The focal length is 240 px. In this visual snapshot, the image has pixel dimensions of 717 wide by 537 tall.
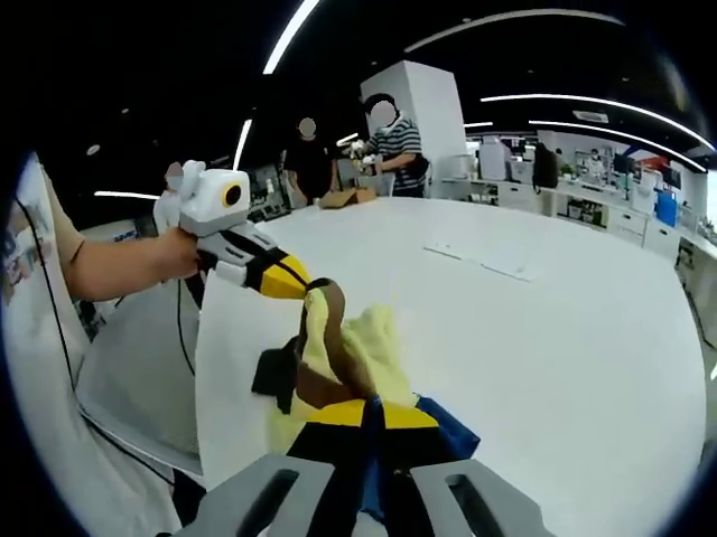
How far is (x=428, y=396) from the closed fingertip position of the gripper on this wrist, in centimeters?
12.4

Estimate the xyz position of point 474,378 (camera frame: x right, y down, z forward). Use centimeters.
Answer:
(11.8, 10.0, 22.8)

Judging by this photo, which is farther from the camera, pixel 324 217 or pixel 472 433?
pixel 324 217

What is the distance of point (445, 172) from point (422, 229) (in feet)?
7.935

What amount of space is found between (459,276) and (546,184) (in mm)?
2125

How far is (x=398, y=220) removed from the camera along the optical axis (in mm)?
867

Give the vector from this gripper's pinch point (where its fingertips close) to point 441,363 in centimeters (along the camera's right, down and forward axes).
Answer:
(7.7, 3.3, 13.2)

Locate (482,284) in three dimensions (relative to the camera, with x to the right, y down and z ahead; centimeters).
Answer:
(20.7, -0.5, 38.9)

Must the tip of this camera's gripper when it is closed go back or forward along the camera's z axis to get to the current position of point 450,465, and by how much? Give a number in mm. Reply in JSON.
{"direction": "back", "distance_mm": 73}

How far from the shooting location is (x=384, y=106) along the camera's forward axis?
54.93 inches

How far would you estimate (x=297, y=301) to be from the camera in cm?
45.0

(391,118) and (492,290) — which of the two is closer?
(492,290)

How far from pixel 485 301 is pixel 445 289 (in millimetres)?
78

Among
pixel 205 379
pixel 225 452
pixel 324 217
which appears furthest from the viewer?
pixel 324 217

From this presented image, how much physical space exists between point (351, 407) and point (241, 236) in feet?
0.737

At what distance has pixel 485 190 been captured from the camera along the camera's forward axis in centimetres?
251.5

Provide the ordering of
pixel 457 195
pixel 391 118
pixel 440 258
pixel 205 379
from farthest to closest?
pixel 457 195 > pixel 391 118 > pixel 440 258 > pixel 205 379

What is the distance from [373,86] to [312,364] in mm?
4024

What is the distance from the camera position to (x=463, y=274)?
0.431 metres

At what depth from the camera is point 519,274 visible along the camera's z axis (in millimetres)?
393

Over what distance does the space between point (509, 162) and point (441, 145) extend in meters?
1.108

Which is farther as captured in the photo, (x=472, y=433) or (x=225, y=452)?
(x=225, y=452)

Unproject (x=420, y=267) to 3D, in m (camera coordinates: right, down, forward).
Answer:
(0.113, -0.041, 0.485)

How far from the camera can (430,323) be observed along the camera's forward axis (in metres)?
0.325

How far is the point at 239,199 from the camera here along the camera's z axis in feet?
0.722

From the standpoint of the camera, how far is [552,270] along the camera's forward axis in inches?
14.96

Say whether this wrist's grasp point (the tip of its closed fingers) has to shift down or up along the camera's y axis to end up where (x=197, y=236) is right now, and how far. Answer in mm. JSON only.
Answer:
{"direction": "up", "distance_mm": 109}
